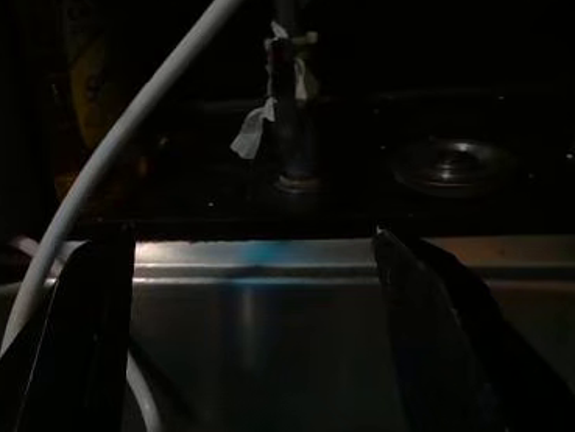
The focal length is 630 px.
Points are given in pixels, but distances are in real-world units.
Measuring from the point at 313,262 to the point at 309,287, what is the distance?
0.053 ft

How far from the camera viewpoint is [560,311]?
0.394 metres

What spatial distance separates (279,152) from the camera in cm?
43.0

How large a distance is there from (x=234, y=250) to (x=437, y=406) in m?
0.348

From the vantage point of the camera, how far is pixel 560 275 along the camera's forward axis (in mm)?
391

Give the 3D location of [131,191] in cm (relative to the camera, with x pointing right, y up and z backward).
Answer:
(-11.9, 1.9, -47.3)

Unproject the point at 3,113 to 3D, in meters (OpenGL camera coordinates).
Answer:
(-0.188, 0.067, -0.395)

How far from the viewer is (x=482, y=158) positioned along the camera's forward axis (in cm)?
44.9

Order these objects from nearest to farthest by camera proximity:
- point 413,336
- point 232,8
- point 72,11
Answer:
point 413,336, point 232,8, point 72,11

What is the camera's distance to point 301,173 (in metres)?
0.442

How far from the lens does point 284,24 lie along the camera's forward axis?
402mm

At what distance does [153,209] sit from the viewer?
1.504 ft

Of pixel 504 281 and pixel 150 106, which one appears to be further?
pixel 504 281

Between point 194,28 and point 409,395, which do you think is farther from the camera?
point 194,28

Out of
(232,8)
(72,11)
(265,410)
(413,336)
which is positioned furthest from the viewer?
(265,410)

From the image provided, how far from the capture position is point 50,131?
0.426 meters

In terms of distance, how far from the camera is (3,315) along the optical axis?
0.432 meters

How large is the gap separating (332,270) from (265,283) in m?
0.044

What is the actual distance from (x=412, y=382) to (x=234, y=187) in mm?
382

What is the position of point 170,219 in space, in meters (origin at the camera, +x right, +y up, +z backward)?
(-0.084, -0.002, -0.448)

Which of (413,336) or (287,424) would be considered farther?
(287,424)

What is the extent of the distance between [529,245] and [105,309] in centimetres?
36.1

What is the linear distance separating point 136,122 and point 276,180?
163 mm
